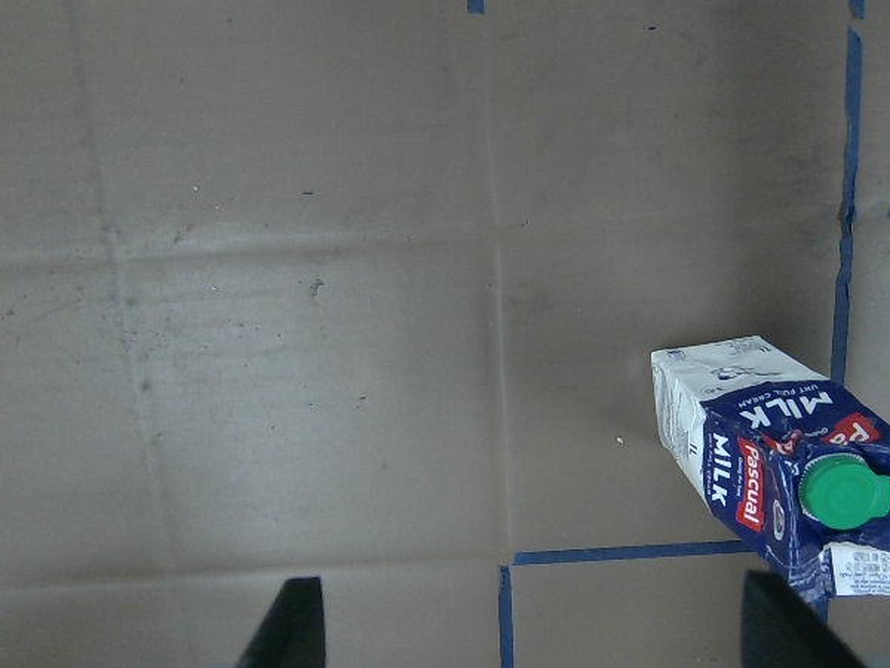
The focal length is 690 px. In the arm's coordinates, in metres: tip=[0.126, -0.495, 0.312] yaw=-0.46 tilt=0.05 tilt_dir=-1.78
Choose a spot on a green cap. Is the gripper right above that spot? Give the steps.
Green cap: pixel (841, 495)
Spot straight below the gripper: (493, 361)
Offset right in the image ~ 0.141 m
Offset up in the image ~ -0.028 m
Image right, in the arm's axes = (cos(yaw), sin(yaw)) = (cos(-0.46), sin(-0.46)) = (0.896, -0.444)
Image up, in the arm's axes = (-sin(yaw), cos(yaw)) = (0.444, 0.896)
Move = offset right * image right + offset up * image up = 0.141 * (0.896, -0.444) + (-0.028) * (0.444, 0.896) = (0.114, -0.088) m
Target = tip + move = (0.126, -0.495) + (0.114, -0.088) = (0.240, -0.583) m
Distance to move = sqrt(0.114**2 + (-0.088)**2) = 0.144 m
Lined up (within 0.02 m)? 0.144 >= 0.02, so no
